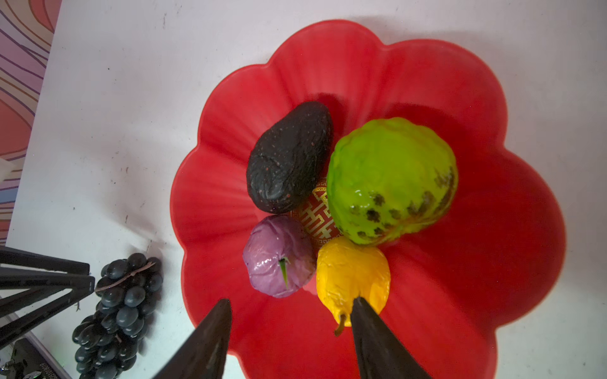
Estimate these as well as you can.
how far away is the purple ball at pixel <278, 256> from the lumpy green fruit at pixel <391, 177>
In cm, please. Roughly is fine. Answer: Around 9 cm
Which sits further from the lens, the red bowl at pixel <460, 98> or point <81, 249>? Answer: Point <81, 249>
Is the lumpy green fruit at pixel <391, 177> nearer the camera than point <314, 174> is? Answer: Yes
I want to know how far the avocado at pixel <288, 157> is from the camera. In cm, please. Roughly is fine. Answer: Around 15 cm
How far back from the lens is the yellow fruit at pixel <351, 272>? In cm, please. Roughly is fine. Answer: Around 13 cm
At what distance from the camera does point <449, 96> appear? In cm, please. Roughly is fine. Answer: Around 13 cm
